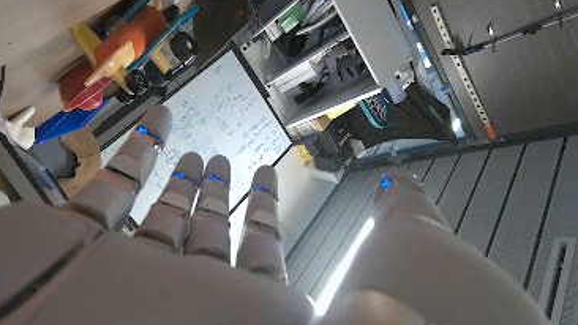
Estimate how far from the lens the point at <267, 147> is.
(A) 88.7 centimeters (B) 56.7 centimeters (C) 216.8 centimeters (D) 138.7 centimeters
(C)
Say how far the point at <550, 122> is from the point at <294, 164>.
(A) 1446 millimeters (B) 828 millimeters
(A)
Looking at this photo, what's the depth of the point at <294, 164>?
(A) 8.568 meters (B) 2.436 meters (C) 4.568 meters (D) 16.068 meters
(B)
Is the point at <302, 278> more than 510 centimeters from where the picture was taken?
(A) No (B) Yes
(A)
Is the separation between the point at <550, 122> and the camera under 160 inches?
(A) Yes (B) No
(A)
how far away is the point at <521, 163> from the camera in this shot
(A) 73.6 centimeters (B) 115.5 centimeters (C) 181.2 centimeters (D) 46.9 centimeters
(C)
